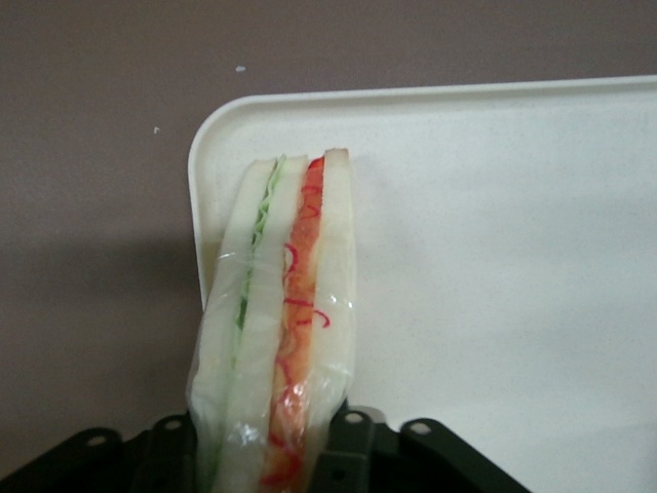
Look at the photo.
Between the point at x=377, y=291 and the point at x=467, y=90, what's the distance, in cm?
11.3 cm

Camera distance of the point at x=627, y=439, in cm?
22.9 cm

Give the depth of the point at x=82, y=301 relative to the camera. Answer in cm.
20.3 cm

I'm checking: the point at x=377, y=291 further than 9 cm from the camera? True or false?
true

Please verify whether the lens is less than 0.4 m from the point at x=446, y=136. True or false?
true

